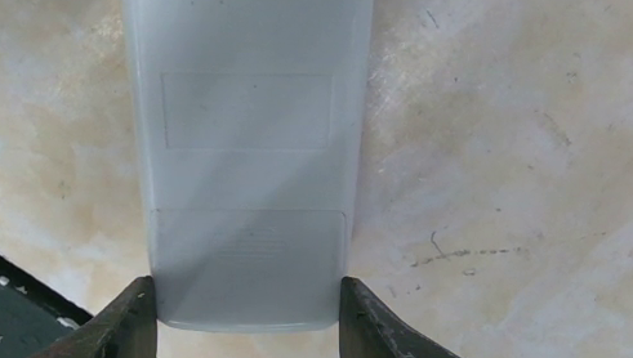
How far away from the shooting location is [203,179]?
5.13 inches

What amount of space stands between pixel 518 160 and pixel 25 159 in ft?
0.441

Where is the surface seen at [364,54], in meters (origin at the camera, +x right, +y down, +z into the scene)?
(0.010, -0.027, 0.125)

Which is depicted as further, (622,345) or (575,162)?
(622,345)

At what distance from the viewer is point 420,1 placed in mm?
137

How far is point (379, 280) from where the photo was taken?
0.171 meters

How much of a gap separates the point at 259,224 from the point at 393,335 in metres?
0.048

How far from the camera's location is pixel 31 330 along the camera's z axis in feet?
0.549

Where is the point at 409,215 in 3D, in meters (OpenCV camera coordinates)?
(0.026, 0.011, 0.163)

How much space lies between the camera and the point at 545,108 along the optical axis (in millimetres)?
152

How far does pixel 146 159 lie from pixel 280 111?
0.033 meters

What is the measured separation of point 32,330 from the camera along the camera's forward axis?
16.7cm

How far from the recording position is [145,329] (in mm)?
108

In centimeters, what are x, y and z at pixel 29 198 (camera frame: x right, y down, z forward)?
(-8.1, 0.6, 15.0)

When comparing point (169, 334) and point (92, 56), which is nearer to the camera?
point (92, 56)

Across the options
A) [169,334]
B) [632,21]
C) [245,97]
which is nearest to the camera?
[245,97]

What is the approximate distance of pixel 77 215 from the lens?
0.154 m

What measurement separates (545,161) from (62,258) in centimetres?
14.1

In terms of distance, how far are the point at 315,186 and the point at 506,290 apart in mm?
80

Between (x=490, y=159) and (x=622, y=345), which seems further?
(x=622, y=345)

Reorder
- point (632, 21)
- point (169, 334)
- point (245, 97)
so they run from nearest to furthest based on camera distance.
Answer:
point (245, 97) < point (632, 21) < point (169, 334)

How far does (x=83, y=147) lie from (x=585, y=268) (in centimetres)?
15.2

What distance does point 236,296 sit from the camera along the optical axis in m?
0.142
